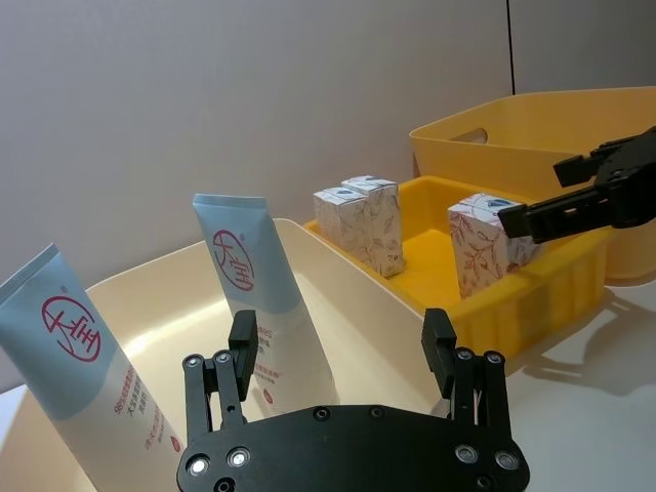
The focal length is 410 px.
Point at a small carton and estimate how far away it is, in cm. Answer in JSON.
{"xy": [381, 192], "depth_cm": 39.4}
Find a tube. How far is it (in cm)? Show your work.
Pixel: (55, 337)
Opposite edges: (45, 411), (127, 359)
Size in pixels = sqrt((127 - 45)^2 + (411 - 359)^2) = 97 px
True size: about 4.8 cm
Distance = focal length * true size / size in pixels = 410 * 4.8 / 97 = 20.3 cm
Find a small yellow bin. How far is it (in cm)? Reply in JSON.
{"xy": [461, 153], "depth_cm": 42.4}
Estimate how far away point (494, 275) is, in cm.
28.7
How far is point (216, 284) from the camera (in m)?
0.47
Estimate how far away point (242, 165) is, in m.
0.46
